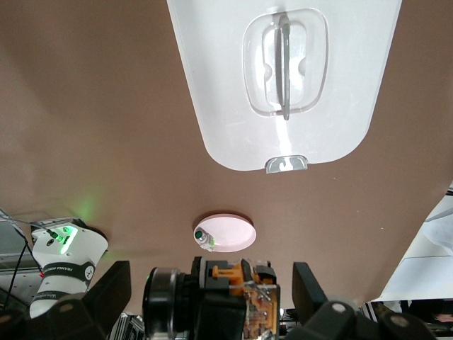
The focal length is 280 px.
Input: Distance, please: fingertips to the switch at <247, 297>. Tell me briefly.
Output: The switch at <247, 297> is located 0.028 meters from the end effector's fingertips.
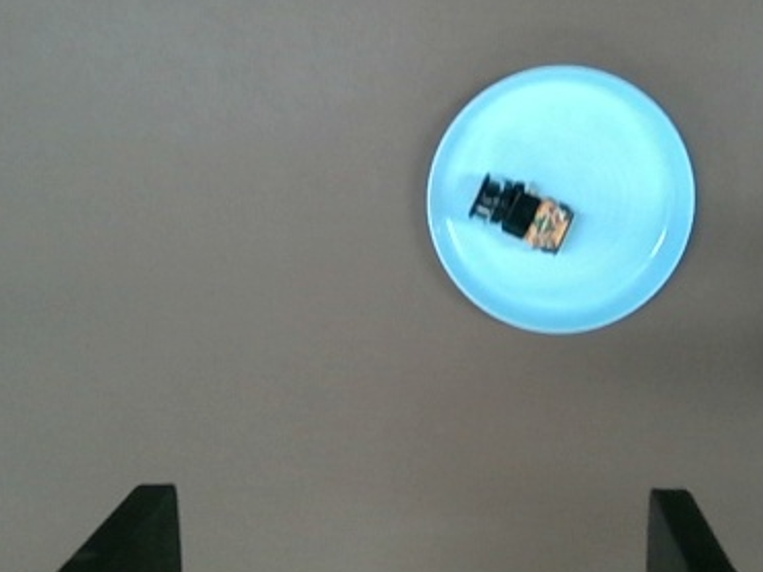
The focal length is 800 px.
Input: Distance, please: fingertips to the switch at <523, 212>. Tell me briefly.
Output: The switch at <523, 212> is located 0.389 meters from the end effector's fingertips.
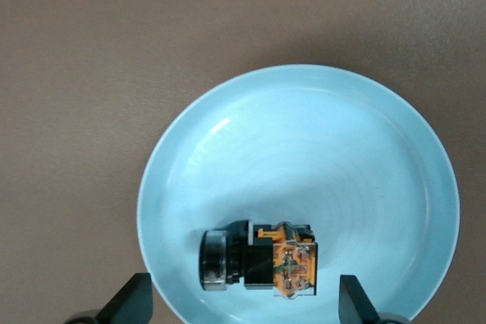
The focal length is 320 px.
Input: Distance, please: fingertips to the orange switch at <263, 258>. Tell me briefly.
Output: The orange switch at <263, 258> is located 0.020 meters from the end effector's fingertips.
